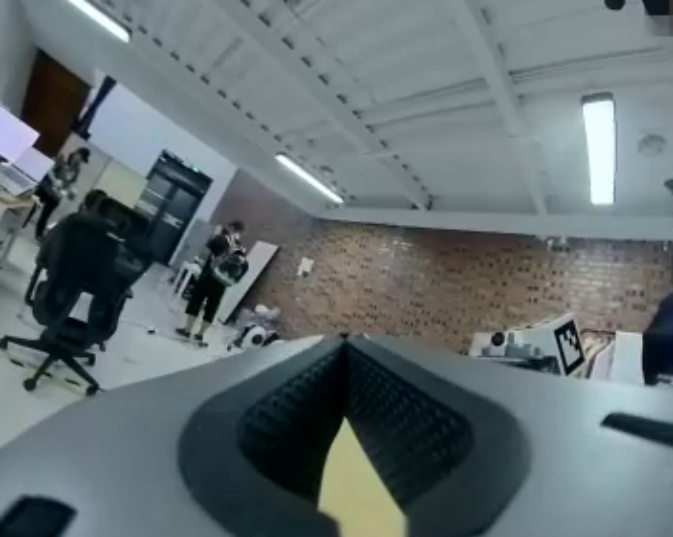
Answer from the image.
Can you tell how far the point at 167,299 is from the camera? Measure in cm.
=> 472.7 cm.
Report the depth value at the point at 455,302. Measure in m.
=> 3.128 m.
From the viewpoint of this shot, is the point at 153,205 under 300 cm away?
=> No.
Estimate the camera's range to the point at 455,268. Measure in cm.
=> 325.4 cm.
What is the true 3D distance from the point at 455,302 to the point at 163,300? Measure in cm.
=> 430.1 cm.
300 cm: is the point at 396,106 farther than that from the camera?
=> No.
